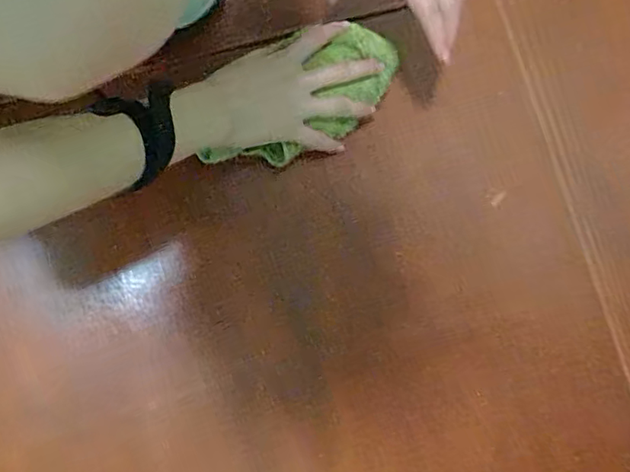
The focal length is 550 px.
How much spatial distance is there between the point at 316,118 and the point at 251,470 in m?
0.311

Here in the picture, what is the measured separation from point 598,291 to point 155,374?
1.321 ft

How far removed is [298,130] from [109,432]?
30.8cm

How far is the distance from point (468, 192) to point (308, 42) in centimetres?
20.9

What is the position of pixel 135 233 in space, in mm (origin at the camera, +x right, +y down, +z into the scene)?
(-166, -3, 484)

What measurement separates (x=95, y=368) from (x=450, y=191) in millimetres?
365

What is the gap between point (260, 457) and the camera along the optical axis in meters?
0.484

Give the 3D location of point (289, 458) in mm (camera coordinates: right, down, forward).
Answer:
(-26, 191, 488)

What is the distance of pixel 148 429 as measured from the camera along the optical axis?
46.7cm

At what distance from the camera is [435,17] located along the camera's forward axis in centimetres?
43.1

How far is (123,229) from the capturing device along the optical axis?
48.2 cm

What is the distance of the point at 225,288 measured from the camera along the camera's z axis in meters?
0.495

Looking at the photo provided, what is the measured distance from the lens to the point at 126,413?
0.465 meters

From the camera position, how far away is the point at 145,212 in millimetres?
485

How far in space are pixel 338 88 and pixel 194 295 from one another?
0.224 m

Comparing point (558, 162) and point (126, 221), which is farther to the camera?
point (558, 162)

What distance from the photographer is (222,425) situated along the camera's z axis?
48.1 cm

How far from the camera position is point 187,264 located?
492 millimetres

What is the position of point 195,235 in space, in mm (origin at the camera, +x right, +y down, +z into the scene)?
(-111, -1, 492)

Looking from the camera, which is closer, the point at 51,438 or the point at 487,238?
the point at 51,438

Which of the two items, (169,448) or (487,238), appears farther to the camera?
(487,238)
